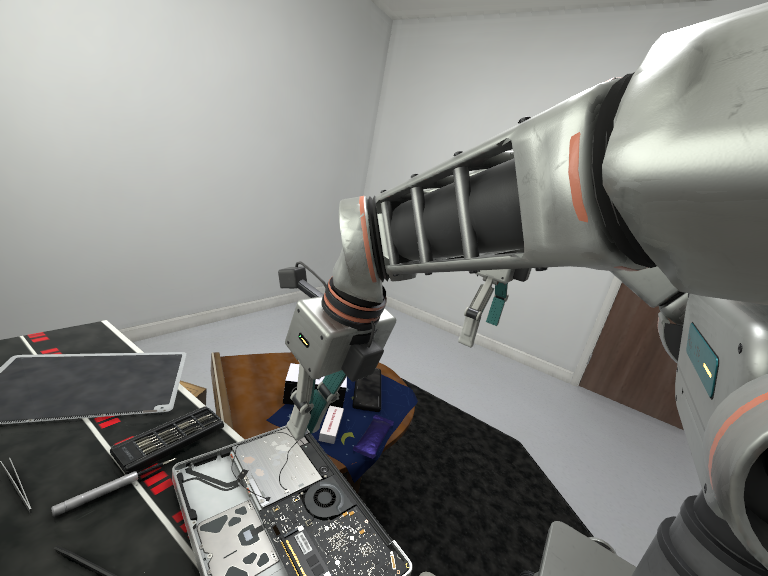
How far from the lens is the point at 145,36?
1.734 m

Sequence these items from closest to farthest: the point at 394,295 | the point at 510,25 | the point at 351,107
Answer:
the point at 510,25, the point at 351,107, the point at 394,295

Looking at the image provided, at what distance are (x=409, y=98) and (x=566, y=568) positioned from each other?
10.853 feet

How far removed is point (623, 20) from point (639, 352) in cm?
219.7

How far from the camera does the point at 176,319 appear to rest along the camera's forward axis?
91.99 inches

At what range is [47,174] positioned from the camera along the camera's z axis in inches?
63.31

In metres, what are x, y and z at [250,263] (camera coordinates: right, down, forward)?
(-1.030, -0.189, 2.694)

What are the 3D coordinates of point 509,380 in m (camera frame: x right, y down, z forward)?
(0.936, 0.690, 2.605)

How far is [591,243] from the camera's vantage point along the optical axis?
12.3 cm

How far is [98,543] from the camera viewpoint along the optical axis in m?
0.446

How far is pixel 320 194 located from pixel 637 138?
3.129 meters

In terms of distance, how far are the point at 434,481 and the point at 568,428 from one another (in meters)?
1.093

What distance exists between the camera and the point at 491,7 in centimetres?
256.1

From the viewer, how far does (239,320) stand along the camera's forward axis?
105.64 inches

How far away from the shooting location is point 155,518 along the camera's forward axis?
48.7cm

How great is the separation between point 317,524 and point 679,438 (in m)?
2.802

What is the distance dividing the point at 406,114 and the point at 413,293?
1.646 metres

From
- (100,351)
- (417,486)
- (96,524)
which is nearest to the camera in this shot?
(96,524)

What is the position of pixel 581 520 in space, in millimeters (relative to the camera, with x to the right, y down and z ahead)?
(870, 1024, 1538)

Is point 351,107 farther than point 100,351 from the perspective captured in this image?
Yes

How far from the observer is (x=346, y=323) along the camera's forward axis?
0.338 m

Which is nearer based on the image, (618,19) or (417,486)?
(417,486)

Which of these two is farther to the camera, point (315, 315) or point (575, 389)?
point (575, 389)
